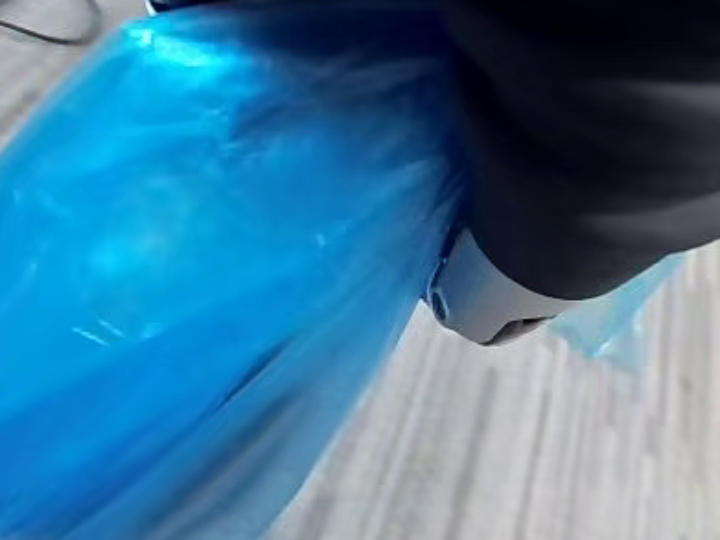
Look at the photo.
Is the point at (540,69) or is the point at (542,480) the farther one from the camera?
Answer:
point at (542,480)
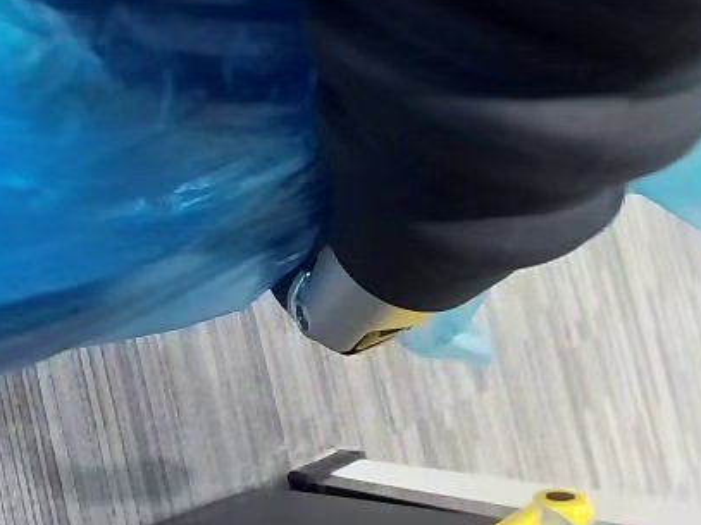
Is the point at (629,427) or is the point at (381,67) the farther one from the camera?
Answer:
point at (629,427)
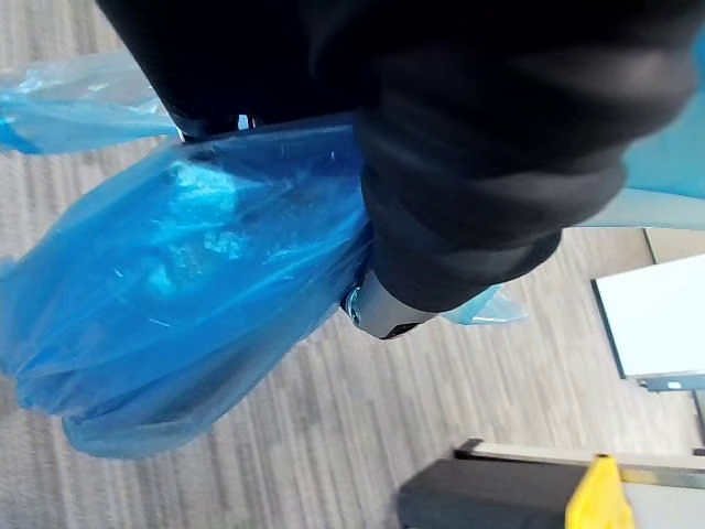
Is the point at (44,456) or is the point at (367,139) the farther one from the camera?
Answer:
point at (44,456)
